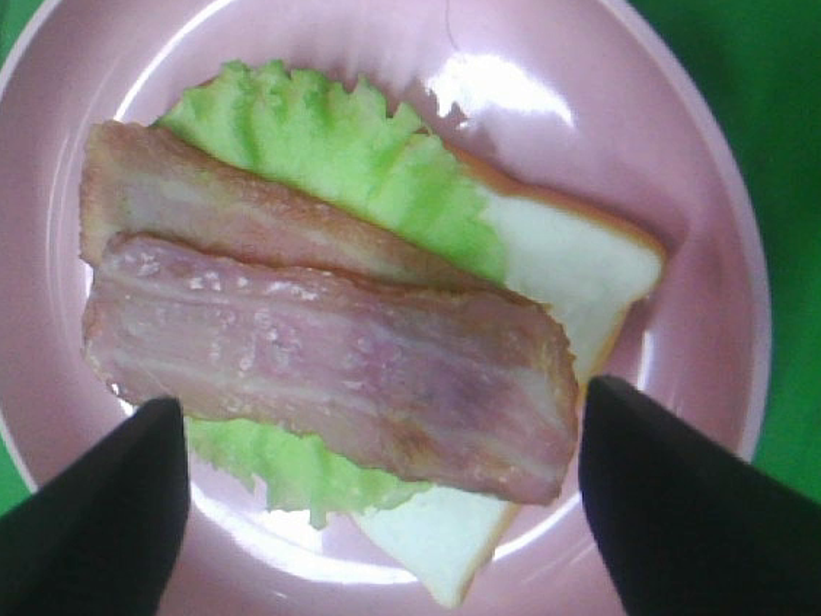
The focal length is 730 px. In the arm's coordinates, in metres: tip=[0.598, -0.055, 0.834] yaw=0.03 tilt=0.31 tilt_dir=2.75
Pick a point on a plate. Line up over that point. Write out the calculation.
Plate: at (488, 29)
Spot straight below the gripper: (448, 377)
Offset right in the picture ≈ 0.001 m
Offset up in the picture ≈ 0.076 m
Picture right, in the arm's axes = (cos(yaw), sin(yaw)) = (cos(0.03), sin(0.03)) = (1.000, 0.030)
Picture up, in the arm's axes = (-sin(yaw), cos(yaw)) = (-0.030, 1.000)
Move = offset right × picture right + offset up × picture up = 0.001 × (1.000, 0.030) + 0.076 × (-0.030, 1.000) = (-0.001, 0.076) m
Goal = tip + move = (0.598, -0.055) + (-0.001, 0.076) = (0.597, 0.021) m
Distance to move = √((-0.001)² + 0.076²) = 0.076 m
Lined up before the move (within 0.02 m)? 0.076 ≥ 0.02, so no
